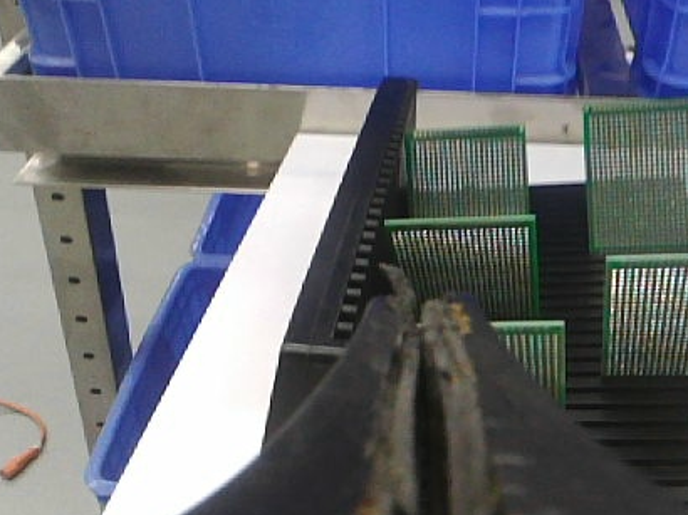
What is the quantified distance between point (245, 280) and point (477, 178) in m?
0.139

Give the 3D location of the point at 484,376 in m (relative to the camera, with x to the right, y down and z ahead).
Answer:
(0.016, 0.014, 0.096)

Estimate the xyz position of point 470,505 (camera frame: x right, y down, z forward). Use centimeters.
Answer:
(1.3, 2.4, 8.3)

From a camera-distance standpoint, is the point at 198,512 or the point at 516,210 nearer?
the point at 198,512

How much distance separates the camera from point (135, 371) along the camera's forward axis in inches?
36.99

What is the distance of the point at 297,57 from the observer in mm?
593

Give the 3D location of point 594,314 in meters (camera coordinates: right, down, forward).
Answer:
(0.114, 0.026, 0.370)

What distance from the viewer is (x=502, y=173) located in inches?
15.65

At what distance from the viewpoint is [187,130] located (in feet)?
2.080

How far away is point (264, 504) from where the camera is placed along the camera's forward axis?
70 millimetres

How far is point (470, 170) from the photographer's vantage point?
39.9 centimetres

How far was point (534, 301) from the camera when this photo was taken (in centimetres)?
35.6

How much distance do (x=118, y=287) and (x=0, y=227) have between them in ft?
3.880

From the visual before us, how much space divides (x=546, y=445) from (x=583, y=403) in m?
0.257

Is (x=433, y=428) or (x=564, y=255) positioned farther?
(x=564, y=255)

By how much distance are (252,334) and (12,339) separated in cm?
134.7

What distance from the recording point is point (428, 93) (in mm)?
589

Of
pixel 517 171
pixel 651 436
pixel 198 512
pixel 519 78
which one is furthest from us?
pixel 519 78

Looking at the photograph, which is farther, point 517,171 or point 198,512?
point 517,171

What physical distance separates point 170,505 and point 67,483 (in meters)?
1.091

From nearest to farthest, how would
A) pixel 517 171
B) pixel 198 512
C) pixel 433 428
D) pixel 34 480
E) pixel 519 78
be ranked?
pixel 198 512
pixel 433 428
pixel 517 171
pixel 519 78
pixel 34 480

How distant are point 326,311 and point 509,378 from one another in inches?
7.03

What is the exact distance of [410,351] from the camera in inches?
4.44
